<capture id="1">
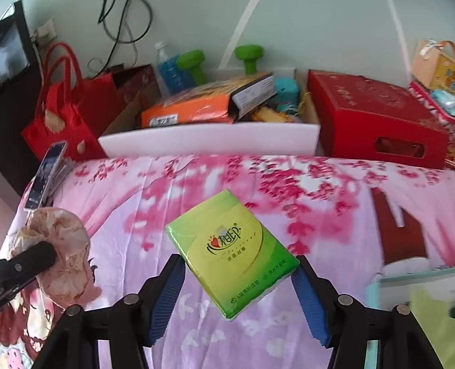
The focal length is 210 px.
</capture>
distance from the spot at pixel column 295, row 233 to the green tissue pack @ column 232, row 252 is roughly 14.2 centimeters
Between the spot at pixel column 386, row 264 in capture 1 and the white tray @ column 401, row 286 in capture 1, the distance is 3.5 centimeters.
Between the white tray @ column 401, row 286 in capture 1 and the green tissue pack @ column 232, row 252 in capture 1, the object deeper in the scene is the white tray.
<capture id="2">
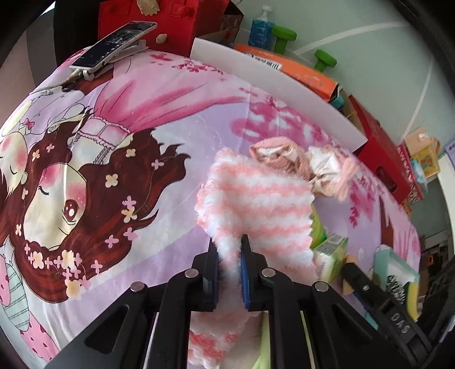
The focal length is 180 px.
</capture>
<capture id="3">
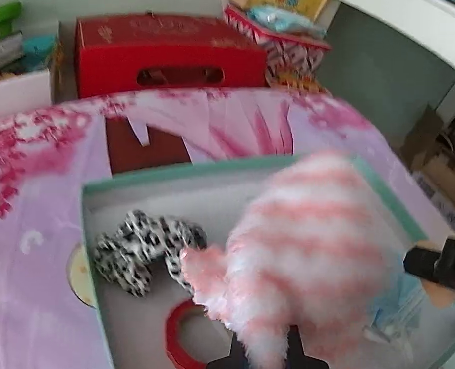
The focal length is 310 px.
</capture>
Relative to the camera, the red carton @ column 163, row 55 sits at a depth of 45.8 centimeters.
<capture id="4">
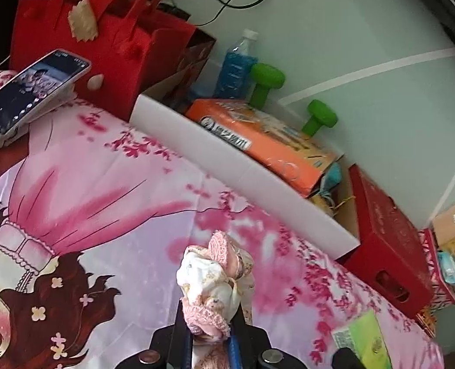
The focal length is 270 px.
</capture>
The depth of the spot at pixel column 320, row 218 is 38.8 centimeters.
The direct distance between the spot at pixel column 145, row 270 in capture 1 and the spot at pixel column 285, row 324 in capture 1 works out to 15.9 centimeters.
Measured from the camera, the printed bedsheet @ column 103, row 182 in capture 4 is 26.3 centimeters away.
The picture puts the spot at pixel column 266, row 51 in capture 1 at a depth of 48.1 centimeters.
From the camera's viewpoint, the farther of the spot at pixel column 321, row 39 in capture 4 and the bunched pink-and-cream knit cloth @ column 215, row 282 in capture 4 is the spot at pixel column 321, row 39 in capture 4.
